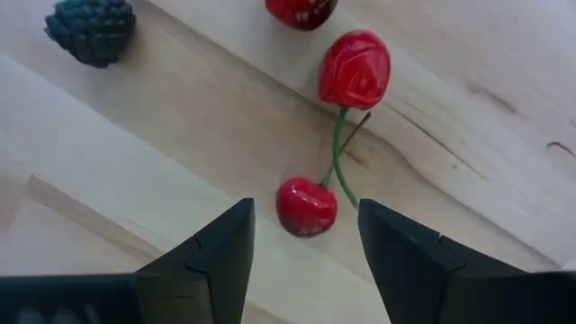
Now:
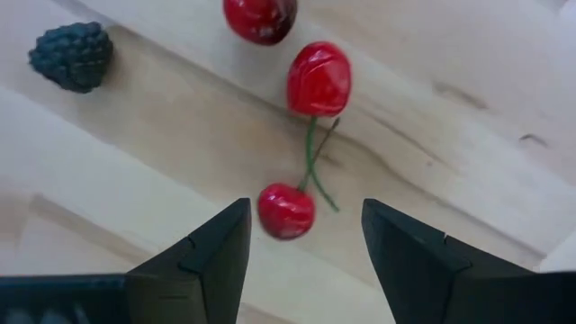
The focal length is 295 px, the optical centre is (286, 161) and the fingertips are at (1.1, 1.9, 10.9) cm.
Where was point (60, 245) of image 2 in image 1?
[55, 233]
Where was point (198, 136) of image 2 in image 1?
[218, 124]
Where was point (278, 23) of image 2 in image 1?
[317, 8]
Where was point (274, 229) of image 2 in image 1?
[293, 226]
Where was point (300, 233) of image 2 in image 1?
[320, 230]
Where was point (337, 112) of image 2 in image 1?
[372, 104]
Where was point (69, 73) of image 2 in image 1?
[89, 44]
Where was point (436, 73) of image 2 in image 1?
[469, 73]
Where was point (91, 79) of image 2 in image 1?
[109, 53]
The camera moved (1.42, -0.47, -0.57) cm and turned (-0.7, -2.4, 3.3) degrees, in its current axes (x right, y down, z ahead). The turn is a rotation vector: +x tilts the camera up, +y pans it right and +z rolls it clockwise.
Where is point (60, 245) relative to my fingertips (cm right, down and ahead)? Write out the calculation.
Same point in image 1: (55, 233)
Lens distortion: small
With the camera's turn undone = (55, 233) rotated by (0.7, 2.4, -3.3) degrees = (79, 239)
Shift in x = 79 - 60 = 19 px
Pixels from centre = 79 - 286 = -207 px
Depth = (focal length × move right - pixels from centre × move ahead) / shift = (295 × 1.42 - (-207) × (-0.57)) / 19 = (418.9 - 117.99) / 19 = 300.91 / 19 = 15.8 cm
Right of the camera ≈ -12.3 cm
Down from the camera ≈ 4.5 cm
Offset = (right, down, depth) - fingertips = (-12.3, 4.5, 15.8) - (1.1, 1.9, 10.9) = (-13.4, 2.6, 4.9) cm
Would the fingertips close on that exact spot? no
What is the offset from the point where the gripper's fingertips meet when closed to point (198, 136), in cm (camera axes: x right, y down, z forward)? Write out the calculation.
Same point in image 1: (218, 124)
Lens distortion: small
With the camera's turn undone = (218, 124) rotated by (0.7, 2.4, -3.3) degrees = (229, 124)
Shift in x = 229 - 198 = 31 px
Pixels from centre = 229 - 286 = -57 px
Depth = (focal length × move right - pixels from centre × move ahead) / shift = (295 × 1.42 - (-57) × (-0.57)) / 31 = (418.9 - 32.49) / 31 = 386.41 / 31 = 12.5 cm
Right of the camera = (x - centre x) × depth / focal length = (198 - 286) × 12.5 / 295 = -3.7 cm
Down from the camera = (y - centre y) × depth / focal length = (136 - 161) × 12.5 / 295 = -1.1 cm
Offset = (right, down, depth) - fingertips = (-3.7, -1.1, 12.5) - (1.1, 1.9, 10.9) = (-4.8, -3.0, 1.6) cm
Would the fingertips close on that exact spot? no
